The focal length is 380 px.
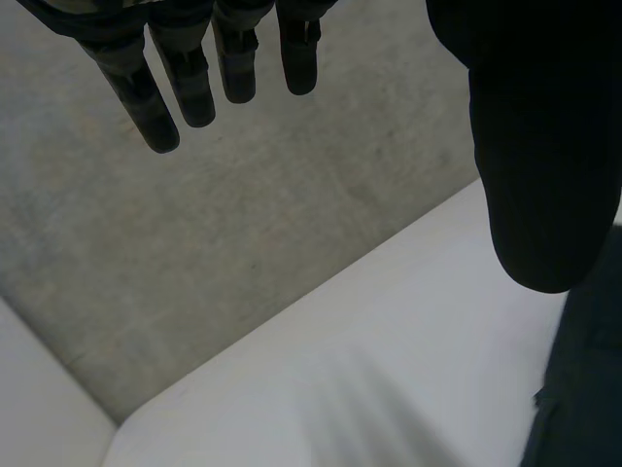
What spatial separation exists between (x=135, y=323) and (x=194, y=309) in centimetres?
10.2

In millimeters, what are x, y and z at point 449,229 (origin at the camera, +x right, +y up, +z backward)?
(225, 13, -622)

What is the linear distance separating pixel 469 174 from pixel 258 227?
1.406 ft

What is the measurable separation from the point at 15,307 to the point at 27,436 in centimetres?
22.4

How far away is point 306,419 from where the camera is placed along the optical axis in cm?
39.6

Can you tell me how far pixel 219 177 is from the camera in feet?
2.143

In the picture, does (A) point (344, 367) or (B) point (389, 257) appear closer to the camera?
(A) point (344, 367)

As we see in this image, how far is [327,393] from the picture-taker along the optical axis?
16.41 inches

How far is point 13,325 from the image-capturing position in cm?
58.2

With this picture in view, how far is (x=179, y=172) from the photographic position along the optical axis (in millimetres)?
638

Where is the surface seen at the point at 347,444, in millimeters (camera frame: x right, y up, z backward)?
(32, -185, -338)

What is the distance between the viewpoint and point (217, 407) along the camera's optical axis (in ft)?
1.710

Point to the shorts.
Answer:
[583, 390]

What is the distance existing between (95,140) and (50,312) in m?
0.294

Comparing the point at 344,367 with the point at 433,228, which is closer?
the point at 344,367

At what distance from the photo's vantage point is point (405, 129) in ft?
2.337

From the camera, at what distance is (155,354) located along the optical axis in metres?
0.673
